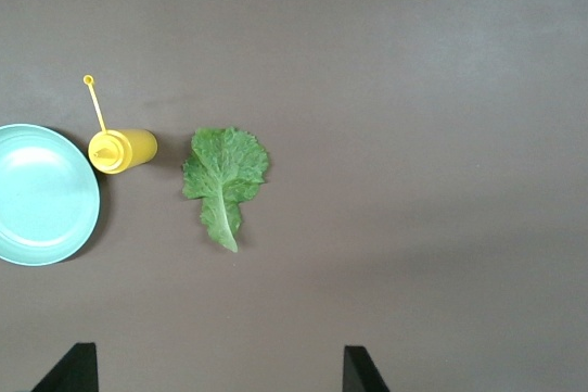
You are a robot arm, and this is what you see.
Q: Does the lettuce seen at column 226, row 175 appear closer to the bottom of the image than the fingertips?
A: no
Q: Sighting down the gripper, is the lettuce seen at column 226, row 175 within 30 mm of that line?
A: no
